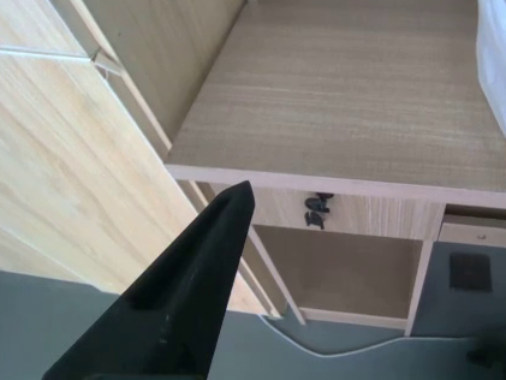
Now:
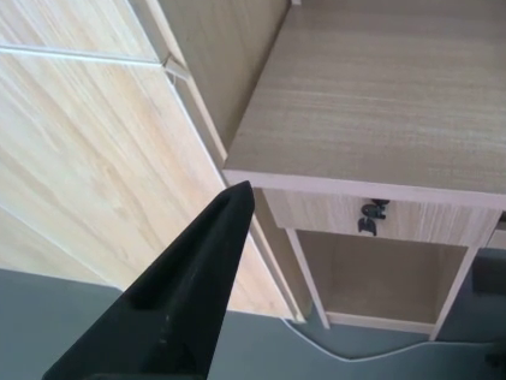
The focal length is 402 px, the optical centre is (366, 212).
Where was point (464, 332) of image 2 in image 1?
[439, 327]
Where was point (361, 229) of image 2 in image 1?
[308, 223]
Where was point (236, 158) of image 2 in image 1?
[177, 152]
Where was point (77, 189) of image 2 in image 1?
[34, 185]
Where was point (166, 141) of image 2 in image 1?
[110, 136]
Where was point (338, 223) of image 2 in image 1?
[287, 217]
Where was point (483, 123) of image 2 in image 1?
[426, 116]
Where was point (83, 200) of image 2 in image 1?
[42, 196]
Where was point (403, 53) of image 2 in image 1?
[353, 48]
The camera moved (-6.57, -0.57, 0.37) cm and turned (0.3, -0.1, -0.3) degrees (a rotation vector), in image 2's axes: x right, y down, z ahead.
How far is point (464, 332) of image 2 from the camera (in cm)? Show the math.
Same point in image 1: (439, 327)
Lens distortion: small
Without the rotation = (439, 327) rotated by (-0.3, 0.1, 0.3) degrees = (439, 330)
Shift in x = 439 − 464 = -25 px
Pixels from centre = 439 − 366 = 73 px
Depth = (focal length × move right − pixels from centre × move ahead) ÷ shift = (402 × (-6.57) − 73 × 0.37) ÷ (-25) = (-2641.14 − 27.01) ÷ (-25) = -2668.15 ÷ (-25) = 106.7 cm
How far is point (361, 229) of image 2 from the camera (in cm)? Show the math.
Same point in image 1: (308, 223)
Lens distortion: small
Without the rotation = (308, 223) rotated by (-0.3, 0.1, 0.3) degrees = (309, 225)
Shift in x = 309 − 361 = -52 px
Pixels from centre = 309 − 366 = -57 px
Depth = (focal length × move right − pixels from centre × move ahead) ÷ shift = (402 × (-6.57) − (-57) × 0.37) ÷ (-52) = (-2641.14 − (-21.09)) ÷ (-52) = -2620.05 ÷ (-52) = 50.4 cm
